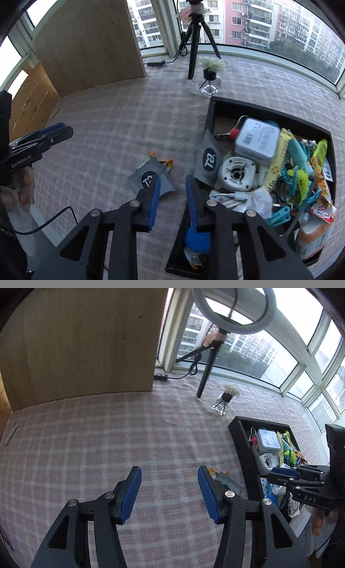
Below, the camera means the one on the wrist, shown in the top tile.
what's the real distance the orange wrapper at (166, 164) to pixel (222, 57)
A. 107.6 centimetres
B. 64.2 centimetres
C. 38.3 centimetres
C.
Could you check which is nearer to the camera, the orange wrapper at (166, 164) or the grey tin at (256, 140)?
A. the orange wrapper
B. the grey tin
B.
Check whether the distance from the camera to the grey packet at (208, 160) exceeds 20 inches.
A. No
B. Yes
A.
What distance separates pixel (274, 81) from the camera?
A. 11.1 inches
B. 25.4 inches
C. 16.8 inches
A.
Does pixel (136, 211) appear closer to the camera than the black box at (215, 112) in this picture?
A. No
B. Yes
B.
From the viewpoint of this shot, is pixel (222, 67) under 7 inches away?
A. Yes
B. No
B.
